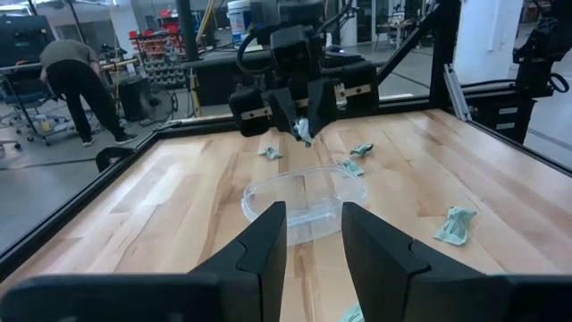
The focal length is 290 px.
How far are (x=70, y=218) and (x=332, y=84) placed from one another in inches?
17.08

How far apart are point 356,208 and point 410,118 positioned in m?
0.633

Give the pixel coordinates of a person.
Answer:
(82, 82)

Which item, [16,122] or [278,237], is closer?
[278,237]

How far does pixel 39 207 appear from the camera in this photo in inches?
78.03

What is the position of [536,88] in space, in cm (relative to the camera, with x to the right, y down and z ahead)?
(61.2, -18.7, 70.5)

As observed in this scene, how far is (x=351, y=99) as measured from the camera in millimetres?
375

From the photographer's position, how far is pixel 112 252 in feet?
1.174

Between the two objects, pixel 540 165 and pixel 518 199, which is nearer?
pixel 518 199

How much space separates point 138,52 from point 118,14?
0.500 m

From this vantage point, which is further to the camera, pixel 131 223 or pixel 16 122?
pixel 16 122

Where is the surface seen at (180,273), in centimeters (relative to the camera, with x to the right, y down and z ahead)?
(-11.9, 12.1, 31.8)

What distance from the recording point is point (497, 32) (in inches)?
104.86

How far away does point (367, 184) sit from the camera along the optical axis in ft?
1.423

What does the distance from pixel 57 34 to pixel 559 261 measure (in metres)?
4.299

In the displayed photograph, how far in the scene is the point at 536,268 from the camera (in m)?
0.276

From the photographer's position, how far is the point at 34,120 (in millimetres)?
3211

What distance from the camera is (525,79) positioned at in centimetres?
70.0
